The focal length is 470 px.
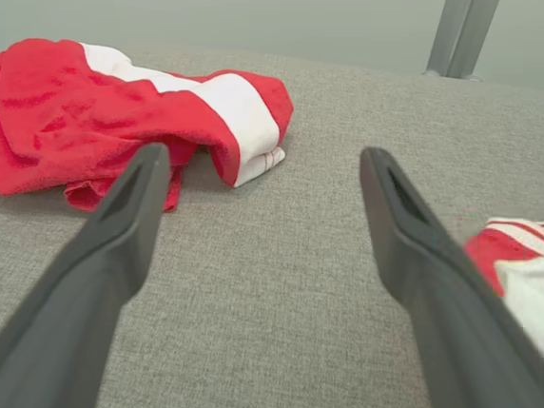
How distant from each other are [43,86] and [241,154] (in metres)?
0.157

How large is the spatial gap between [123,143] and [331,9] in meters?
0.564

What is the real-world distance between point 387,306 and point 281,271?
0.054m

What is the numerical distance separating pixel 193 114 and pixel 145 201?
0.176 m

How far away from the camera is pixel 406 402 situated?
0.207 meters

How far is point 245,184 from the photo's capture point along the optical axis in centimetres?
29.1

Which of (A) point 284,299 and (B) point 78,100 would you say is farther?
(B) point 78,100

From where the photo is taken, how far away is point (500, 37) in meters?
0.709

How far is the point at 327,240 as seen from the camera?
0.264 meters

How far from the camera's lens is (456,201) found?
11.56 inches

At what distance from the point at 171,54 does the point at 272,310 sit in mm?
313

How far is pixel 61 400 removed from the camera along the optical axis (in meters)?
0.064

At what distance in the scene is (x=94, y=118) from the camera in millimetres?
271

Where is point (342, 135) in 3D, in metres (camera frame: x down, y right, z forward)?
(-0.051, 0.052, 0.340)

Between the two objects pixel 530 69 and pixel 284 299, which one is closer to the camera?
pixel 284 299

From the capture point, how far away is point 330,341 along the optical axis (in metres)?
0.222

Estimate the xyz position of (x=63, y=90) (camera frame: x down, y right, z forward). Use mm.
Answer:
(-78, -144, 305)

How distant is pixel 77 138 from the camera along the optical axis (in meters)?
0.252

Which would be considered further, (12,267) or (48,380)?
(12,267)

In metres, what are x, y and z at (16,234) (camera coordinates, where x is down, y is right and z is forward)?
(0.017, -0.142, 0.253)

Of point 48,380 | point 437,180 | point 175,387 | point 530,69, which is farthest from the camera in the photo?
point 530,69

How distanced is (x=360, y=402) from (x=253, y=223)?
0.347ft

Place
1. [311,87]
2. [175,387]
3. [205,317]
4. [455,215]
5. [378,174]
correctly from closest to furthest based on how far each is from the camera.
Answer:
[378,174] → [175,387] → [205,317] → [455,215] → [311,87]
